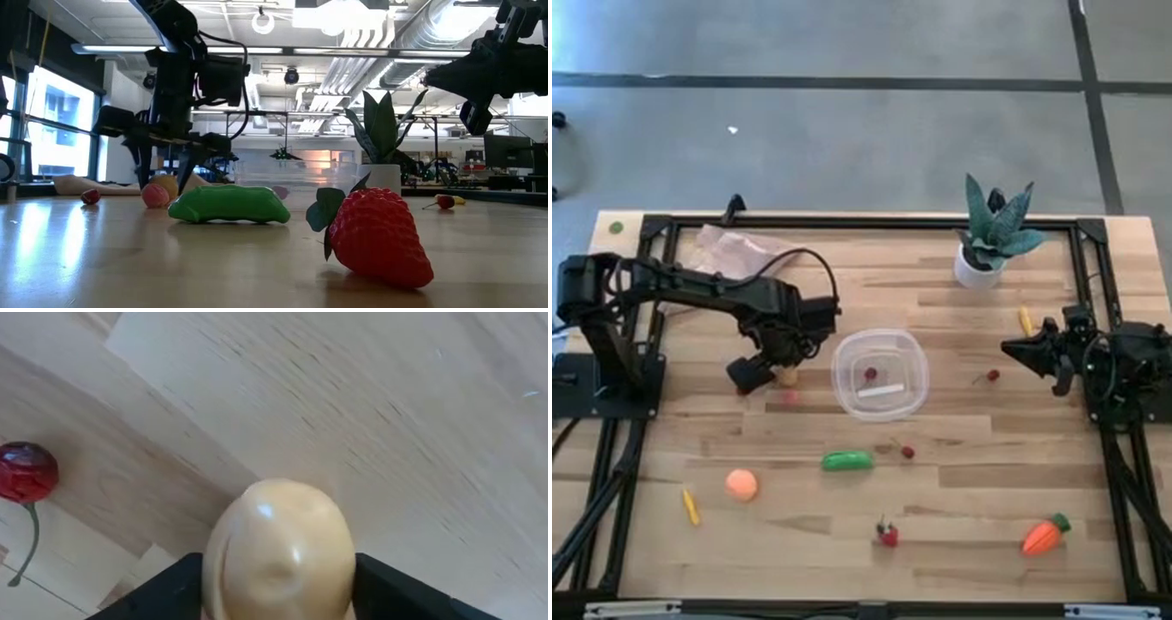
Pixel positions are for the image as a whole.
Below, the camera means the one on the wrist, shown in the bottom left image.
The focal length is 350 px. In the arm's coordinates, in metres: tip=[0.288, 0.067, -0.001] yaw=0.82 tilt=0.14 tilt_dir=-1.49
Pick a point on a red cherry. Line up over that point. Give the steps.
Red cherry: at (21, 473)
Going straight down, the gripper lands at: (284, 571)
Gap right in the image ≈ -0.079 m
Gap up in the image ≈ 0.030 m
Image right, in the arm's axes = (cos(yaw), sin(yaw)) = (cos(0.82), sin(0.82)) = (0.682, 0.731)
Image up, in the arm's axes = (-sin(yaw), cos(yaw)) = (-0.731, 0.682)
Move = gap right × image right + gap up × image up = -0.079 × (0.682, 0.731) + 0.030 × (-0.731, 0.682) = (-0.076, -0.037) m
Goal = tip + move = (0.288, 0.067) + (-0.076, -0.037) = (0.212, 0.030) m
Length of the move = √((-0.076)² + (-0.037)²) = 0.085 m
Lined up before moving (within 0.02 m)? 0.085 ≥ 0.02, so no
